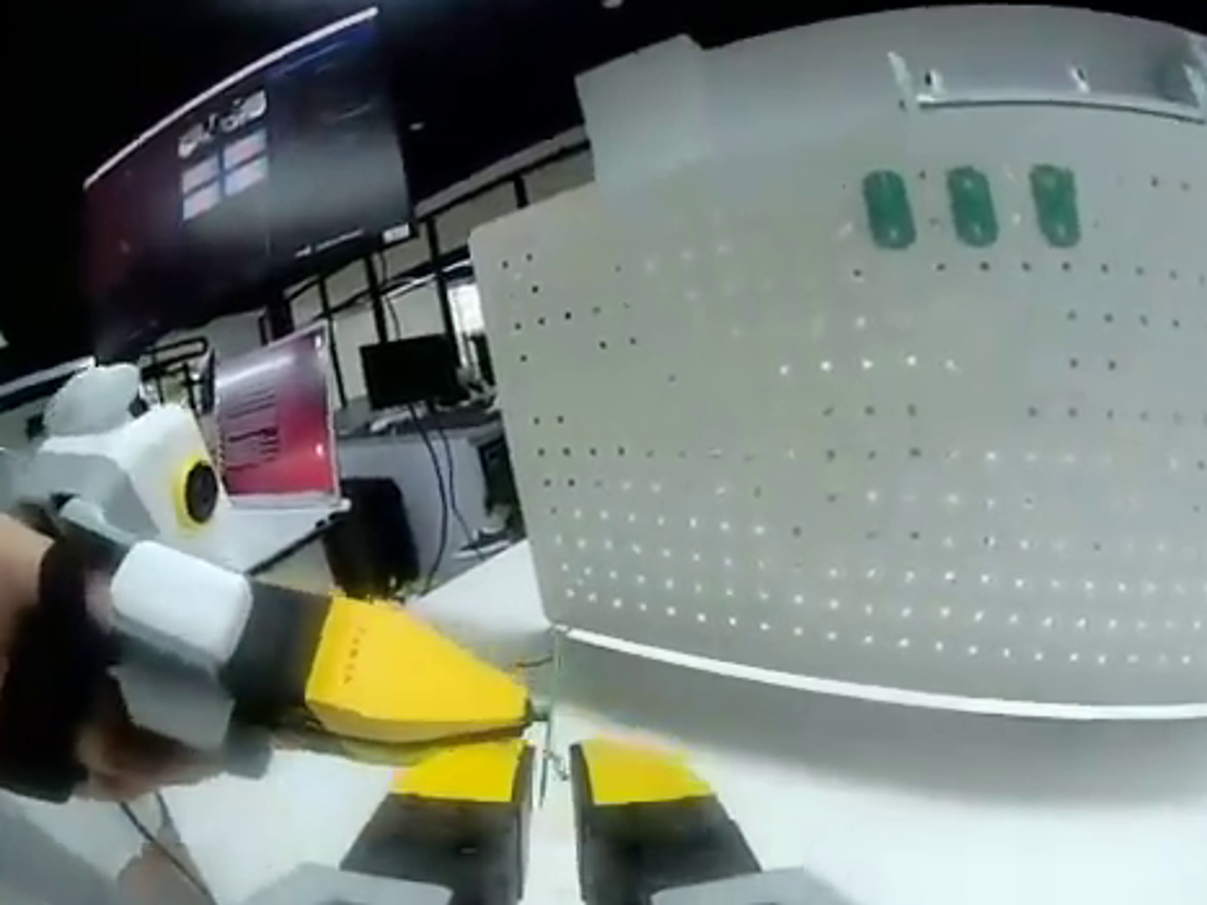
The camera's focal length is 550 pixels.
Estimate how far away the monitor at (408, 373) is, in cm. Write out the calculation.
Physical size ≈ 53.7 cm
Edges: (364, 381), (459, 365)
Size in the image = √((459 − 364)² + (381 − 365)²) = 96 px
Distance = focal length × physical size ÷ size in the image = 550 × 53.7 ÷ 96 = 307.7 cm
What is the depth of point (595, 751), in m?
0.100
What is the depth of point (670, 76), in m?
2.232
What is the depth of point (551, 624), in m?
0.524
